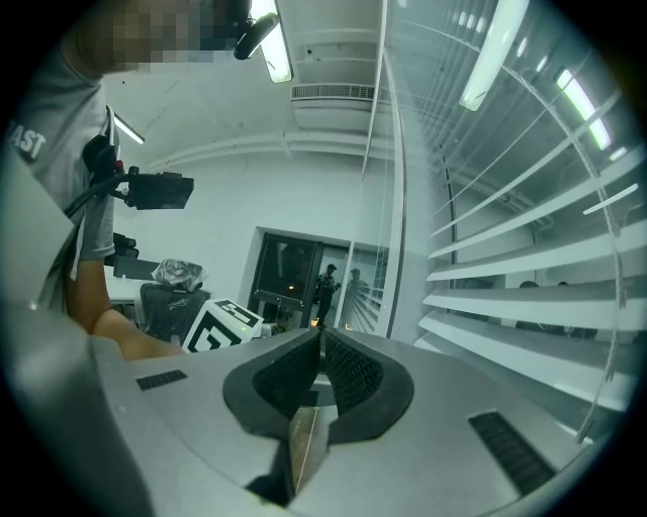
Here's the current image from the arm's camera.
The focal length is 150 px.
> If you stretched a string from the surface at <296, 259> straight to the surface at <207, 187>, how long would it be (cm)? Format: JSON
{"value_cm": 201.2}
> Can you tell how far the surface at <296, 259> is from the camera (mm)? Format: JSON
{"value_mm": 2106}
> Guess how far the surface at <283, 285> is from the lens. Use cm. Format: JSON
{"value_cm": 208.9}
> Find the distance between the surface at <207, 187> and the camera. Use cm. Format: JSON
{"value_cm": 211.4}
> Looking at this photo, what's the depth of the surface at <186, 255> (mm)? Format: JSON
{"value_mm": 1976}
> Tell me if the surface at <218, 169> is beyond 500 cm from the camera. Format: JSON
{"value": false}
